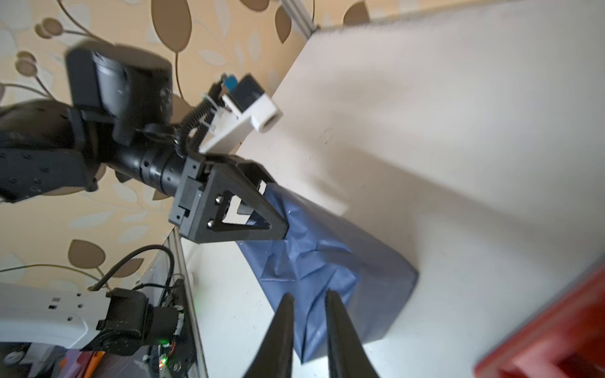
The spot at (124, 244) appears at a camera distance of 64.8cm.
Seen from the camera, the spot at (148, 159) lies at a depth of 20.1cm.
Along the camera's viewing axis, the spot at (303, 246) is 16.3cm out.
The estimated depth of the spot at (118, 300) from the camera is 38.2cm.
